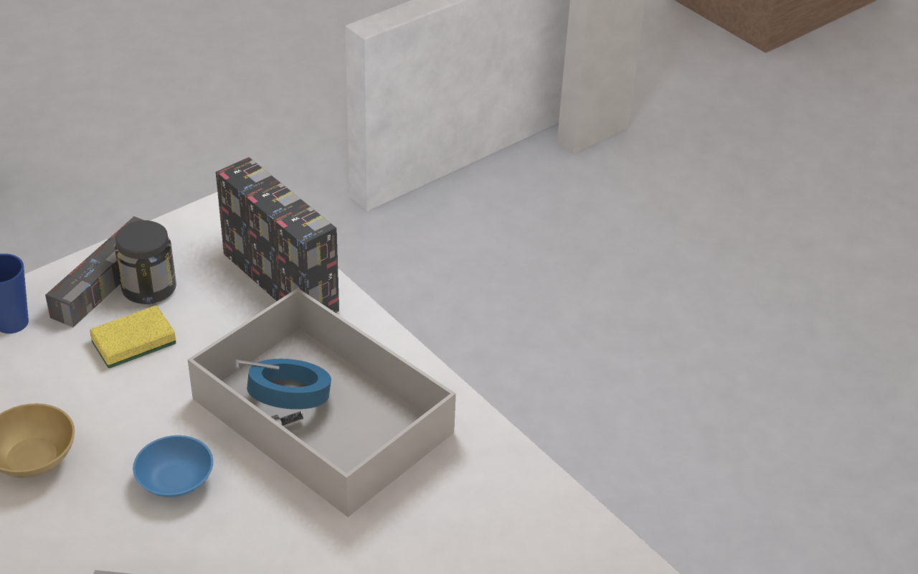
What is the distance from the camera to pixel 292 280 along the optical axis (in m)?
2.05

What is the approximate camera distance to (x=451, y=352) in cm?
291.4

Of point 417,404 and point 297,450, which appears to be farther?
point 417,404

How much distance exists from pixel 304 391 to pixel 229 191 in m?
0.35

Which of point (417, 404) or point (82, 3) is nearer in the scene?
point (417, 404)

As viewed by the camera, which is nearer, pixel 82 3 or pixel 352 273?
pixel 352 273

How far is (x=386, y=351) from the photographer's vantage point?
1.94m

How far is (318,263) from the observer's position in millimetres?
2018

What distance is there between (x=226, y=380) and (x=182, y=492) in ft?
0.74

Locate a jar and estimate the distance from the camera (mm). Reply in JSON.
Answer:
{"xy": [145, 262], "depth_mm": 2048}

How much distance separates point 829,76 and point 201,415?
232.4cm

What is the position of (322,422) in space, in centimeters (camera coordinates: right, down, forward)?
(-18.3, 18.1, 193.6)

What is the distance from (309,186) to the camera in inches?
130.41

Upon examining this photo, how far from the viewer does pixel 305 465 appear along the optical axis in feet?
6.00

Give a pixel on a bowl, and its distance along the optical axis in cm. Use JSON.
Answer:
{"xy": [173, 466], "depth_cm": 186.9}

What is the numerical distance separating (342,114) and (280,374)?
5.406 ft

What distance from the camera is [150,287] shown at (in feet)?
6.82

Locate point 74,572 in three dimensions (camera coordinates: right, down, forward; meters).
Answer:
(-0.464, 0.345, 1.742)

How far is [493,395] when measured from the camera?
2.83m
